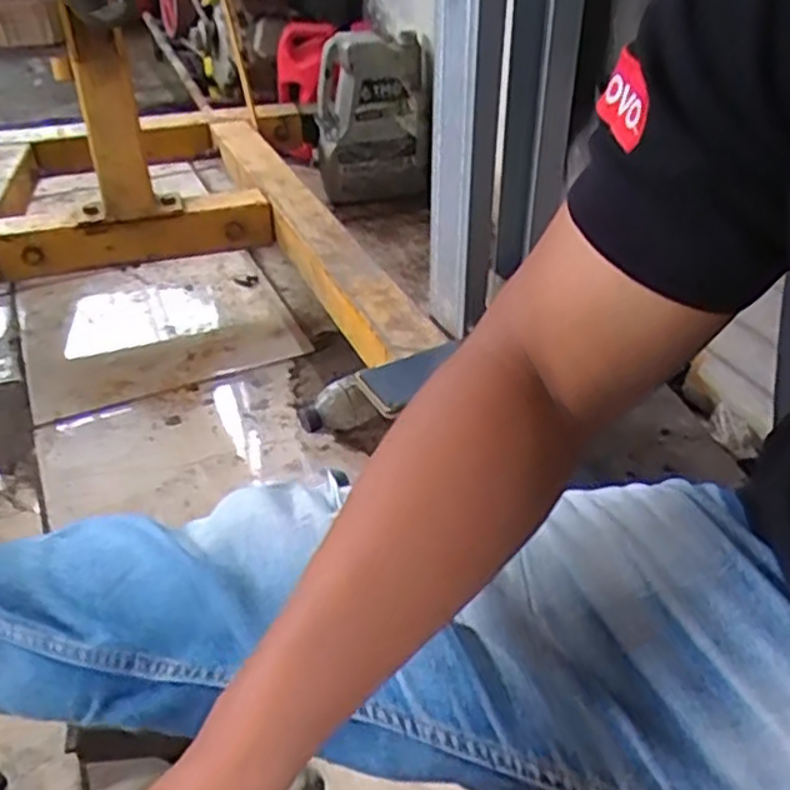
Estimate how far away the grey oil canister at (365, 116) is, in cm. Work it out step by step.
Endpoints: (373, 30), (372, 201)
Physical size ≈ 31.8 cm
Size in the image = √((373 - 372)² + (201 - 30)²) = 171 px
Focal length ≈ 790 px
Distance from the camera = focal length × physical size / size in the image = 790 × 31.8 / 171 = 146.9 cm
